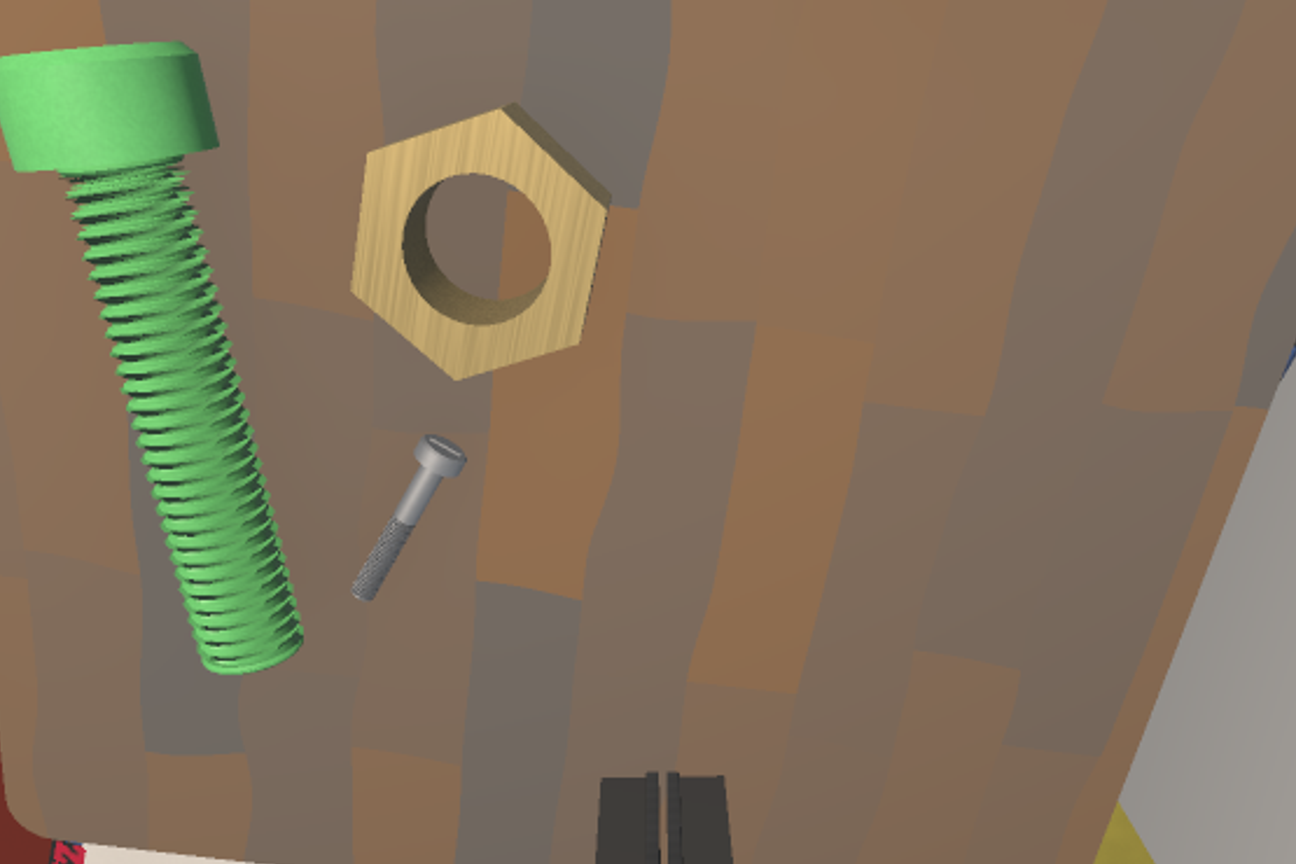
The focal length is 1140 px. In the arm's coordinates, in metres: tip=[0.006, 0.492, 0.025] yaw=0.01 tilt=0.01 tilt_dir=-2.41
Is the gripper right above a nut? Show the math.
Nut: pixel (421, 283)
Where the gripper would land: (662, 511)
Offset right in the image: about -0.040 m
Offset up in the image: about 0.048 m
Image right, in the arm's axes = (cos(yaw), sin(yaw)) = (cos(0.01), sin(0.01)) = (1.000, 0.010)
Image up, in the arm's axes = (-sin(yaw), cos(yaw)) = (-0.010, 1.000)
Move = offset right * image right + offset up * image up = -0.040 * (1.000, 0.010) + 0.048 * (-0.010, 1.000) = (-0.040, 0.048) m
Goal = tip + move = (0.006, 0.492) + (-0.040, 0.048) = (-0.034, 0.540) m
Distance to move = sqrt((-0.040)^2 + 0.048^2) = 0.062 m
Lined up (within 0.02 m)? 0.062 >= 0.02, so no
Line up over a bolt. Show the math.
Bolt: pixel (409, 510)
Where the gripper would land: (662, 511)
Offset right in the image: about -0.048 m
Offset up in the image: about 0.003 m
Image right, in the arm's axes = (cos(yaw), sin(yaw)) = (cos(0.01), sin(0.01)) = (1.000, 0.010)
Image up, in the arm's axes = (-sin(yaw), cos(yaw)) = (-0.010, 1.000)
Move = offset right * image right + offset up * image up = -0.048 * (1.000, 0.010) + 0.003 * (-0.010, 1.000) = (-0.048, 0.003) m
Goal = tip + move = (0.006, 0.492) + (-0.048, 0.003) = (-0.042, 0.495) m
Distance to move = sqrt((-0.048)^2 + 0.003^2) = 0.048 m
Lined up before the move (within 0.02 m)? 0.048 >= 0.02, so no
